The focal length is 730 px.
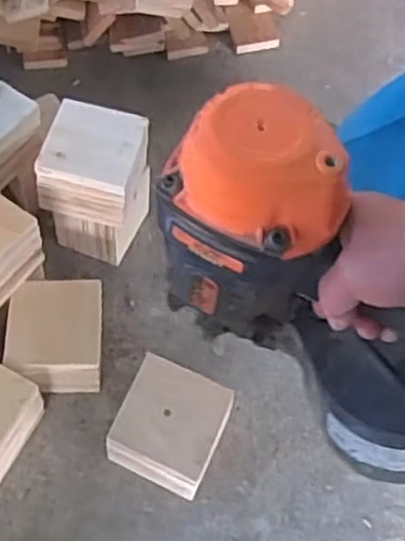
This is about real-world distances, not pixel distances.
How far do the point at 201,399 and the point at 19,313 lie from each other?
200 millimetres

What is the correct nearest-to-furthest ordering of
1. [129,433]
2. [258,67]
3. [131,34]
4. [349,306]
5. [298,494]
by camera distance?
[349,306] → [129,433] → [298,494] → [131,34] → [258,67]

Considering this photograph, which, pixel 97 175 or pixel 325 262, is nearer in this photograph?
pixel 325 262

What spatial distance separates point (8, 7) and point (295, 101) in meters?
0.525

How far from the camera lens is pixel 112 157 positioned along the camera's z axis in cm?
72.2

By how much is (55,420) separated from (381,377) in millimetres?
355

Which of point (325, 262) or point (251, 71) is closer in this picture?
point (325, 262)

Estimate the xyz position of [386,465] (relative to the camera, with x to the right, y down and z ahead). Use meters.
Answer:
(0.142, 0.150, 0.587)

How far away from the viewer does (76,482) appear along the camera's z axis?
2.418 ft

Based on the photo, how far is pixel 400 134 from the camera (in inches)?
28.08

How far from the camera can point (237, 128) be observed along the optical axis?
444 millimetres

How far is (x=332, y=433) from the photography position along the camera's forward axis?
602 mm

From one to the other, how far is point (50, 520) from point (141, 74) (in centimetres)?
59.3

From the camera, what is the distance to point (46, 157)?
0.706 metres

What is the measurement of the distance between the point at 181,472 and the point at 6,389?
7.12 inches

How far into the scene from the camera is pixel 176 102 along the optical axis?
3.257 ft

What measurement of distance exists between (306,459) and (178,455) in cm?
15.7

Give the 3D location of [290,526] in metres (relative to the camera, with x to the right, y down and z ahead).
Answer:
(0.084, 0.248, 0.734)

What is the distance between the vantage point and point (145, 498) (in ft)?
2.409

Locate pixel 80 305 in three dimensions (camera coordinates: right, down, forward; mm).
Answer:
(-124, 36, 742)

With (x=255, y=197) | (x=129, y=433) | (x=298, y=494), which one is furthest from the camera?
(x=298, y=494)

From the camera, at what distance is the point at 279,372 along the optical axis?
0.813m

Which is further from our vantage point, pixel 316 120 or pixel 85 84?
pixel 85 84
